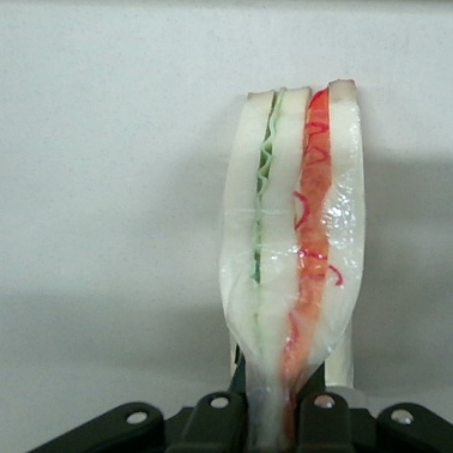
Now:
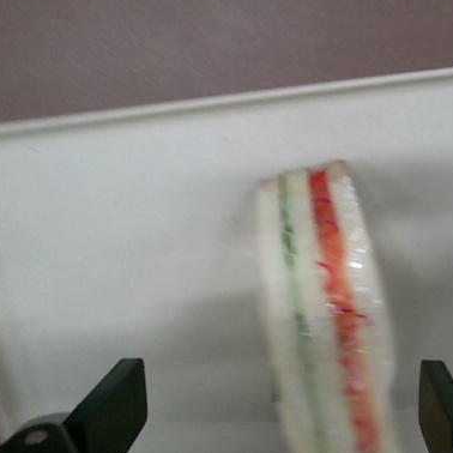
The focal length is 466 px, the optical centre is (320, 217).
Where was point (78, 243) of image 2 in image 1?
[21, 138]
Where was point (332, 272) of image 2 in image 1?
[322, 204]
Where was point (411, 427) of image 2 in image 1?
hidden
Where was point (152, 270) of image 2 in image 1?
[107, 184]
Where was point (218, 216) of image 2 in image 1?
[195, 130]
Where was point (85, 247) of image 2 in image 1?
[29, 144]
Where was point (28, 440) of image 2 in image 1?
on the gripper
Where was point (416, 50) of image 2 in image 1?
out of view
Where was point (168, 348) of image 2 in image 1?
[115, 281]
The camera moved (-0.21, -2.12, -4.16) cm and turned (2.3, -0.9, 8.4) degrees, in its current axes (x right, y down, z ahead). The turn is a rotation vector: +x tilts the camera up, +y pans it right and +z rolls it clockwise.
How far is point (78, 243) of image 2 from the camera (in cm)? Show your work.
In image 1: (21, 138)
Lens distortion: small
Corrected for the turn = (21, 138) rotated by (-2.3, 0.9, -8.4) degrees = (26, 201)
Shift in x = 26 − 78 = -52 px
Pixels from centre = 26 − 320 = -294 px
Depth = (focal length × move right − pixels from centre × move ahead) ÷ shift = (466 × (-0.21) − (-294) × (-4.16)) ÷ (-52) = (-97.86 − 1223.04) ÷ (-52) = -1320.9 ÷ (-52) = 25.4 cm
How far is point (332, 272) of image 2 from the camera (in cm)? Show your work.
In image 1: (322, 204)
Lens distortion: small
Corrected for the turn = (322, 204) rotated by (-2.3, 0.9, -8.4) degrees = (329, 222)
Shift in y = 222 − 272 = -50 px
Pixels from centre = 222 − 217 = 5 px
Depth = (focal length × move down − pixels from centre × move ahead) ÷ shift = (466 × (-2.12) − 5 × (-4.16)) ÷ (-50) = (-987.92 − (-20.8)) ÷ (-50) = -967.12 ÷ (-50) = 19.3 cm
